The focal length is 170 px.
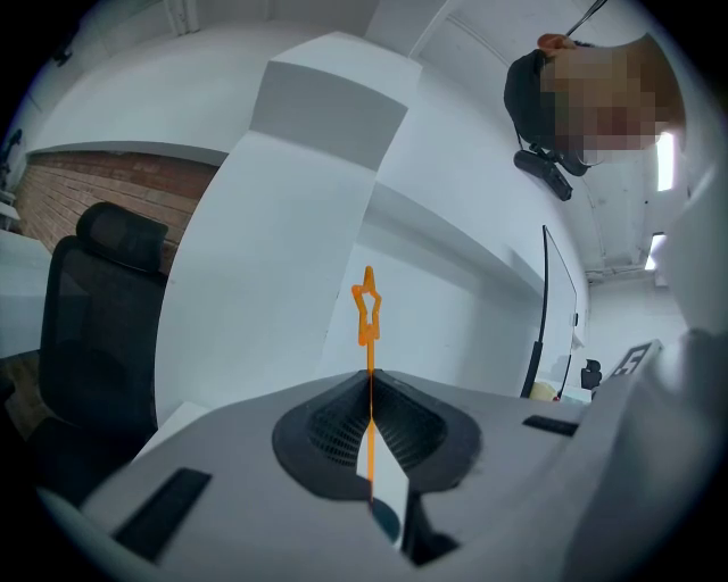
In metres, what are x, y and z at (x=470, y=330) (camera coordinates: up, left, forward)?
(-0.210, -0.528, 0.779)

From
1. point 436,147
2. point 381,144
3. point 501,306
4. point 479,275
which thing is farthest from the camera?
point 501,306

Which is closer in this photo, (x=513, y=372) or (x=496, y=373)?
(x=496, y=373)

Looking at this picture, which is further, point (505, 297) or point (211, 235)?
point (505, 297)

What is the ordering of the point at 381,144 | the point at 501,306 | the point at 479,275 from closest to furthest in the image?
the point at 381,144 → the point at 479,275 → the point at 501,306

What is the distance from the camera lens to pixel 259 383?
0.316 meters

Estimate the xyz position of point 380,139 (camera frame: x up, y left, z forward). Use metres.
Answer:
(0.400, -0.039, 0.371)

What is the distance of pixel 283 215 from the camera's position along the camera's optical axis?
35.5 centimetres

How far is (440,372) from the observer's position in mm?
707

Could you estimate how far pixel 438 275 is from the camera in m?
0.718

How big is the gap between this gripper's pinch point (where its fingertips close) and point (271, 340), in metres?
0.312

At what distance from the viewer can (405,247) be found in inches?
26.27

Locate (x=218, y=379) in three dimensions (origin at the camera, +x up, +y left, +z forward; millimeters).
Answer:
(-201, 327, 286)

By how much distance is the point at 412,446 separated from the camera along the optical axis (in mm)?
61

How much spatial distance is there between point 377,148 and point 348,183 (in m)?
0.131

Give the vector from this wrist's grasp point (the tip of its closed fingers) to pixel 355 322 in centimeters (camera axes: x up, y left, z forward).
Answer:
(-6.1, 4.4, 47.0)

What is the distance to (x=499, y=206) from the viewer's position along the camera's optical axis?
2.321ft

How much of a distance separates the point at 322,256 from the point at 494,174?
106.7cm

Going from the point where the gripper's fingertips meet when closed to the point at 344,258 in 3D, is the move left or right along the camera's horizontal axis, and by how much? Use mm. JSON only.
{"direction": "left", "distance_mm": 59}

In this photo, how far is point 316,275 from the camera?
37.3cm

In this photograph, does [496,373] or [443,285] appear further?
[496,373]

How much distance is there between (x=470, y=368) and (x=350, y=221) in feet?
2.993

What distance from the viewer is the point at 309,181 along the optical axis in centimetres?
37.6

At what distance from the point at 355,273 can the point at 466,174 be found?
683mm

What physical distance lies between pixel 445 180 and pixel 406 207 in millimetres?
226

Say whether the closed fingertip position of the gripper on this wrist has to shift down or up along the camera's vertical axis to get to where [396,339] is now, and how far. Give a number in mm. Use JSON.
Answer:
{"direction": "down", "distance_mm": 140}

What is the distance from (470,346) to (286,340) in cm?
84.9
